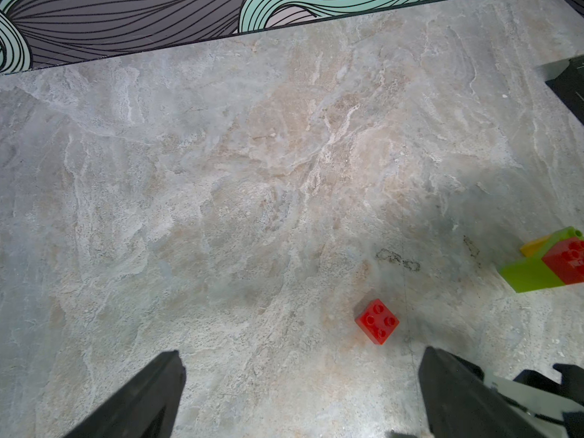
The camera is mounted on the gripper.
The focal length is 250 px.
If the camera photo were rotated 360 degrees, which side of the giraffe would the red brick seen at <378, 321> appear on: left or right?
=> left
Reading this photo right to left, which comes first, the red brick seen at <378, 321> or the giraffe?
=> the giraffe
